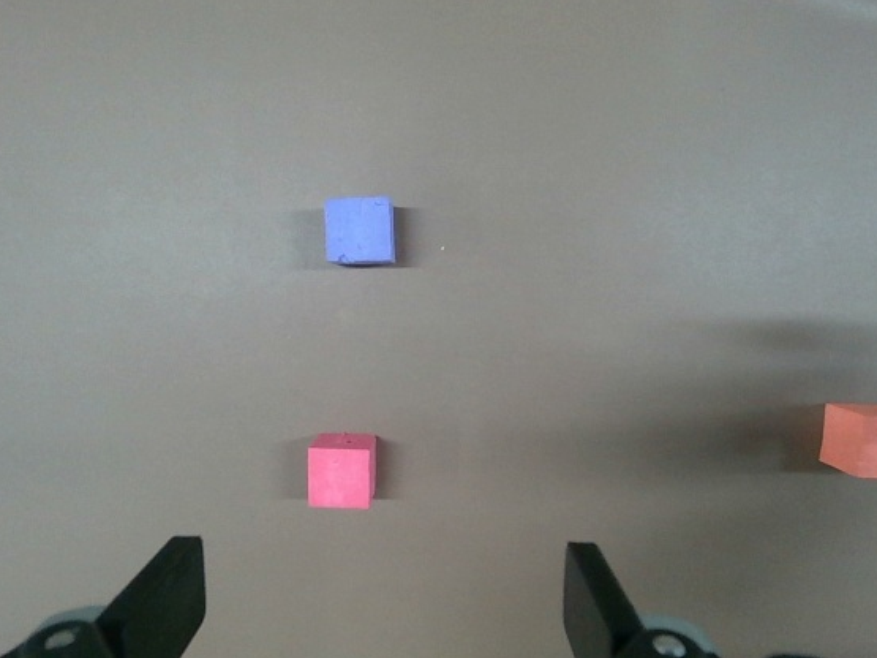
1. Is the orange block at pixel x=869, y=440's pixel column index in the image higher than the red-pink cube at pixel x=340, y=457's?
yes
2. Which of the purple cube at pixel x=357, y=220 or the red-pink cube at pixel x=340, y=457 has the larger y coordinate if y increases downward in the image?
the red-pink cube
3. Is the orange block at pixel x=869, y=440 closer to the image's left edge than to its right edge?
no
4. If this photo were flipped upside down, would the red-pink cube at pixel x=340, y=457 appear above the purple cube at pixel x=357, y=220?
yes
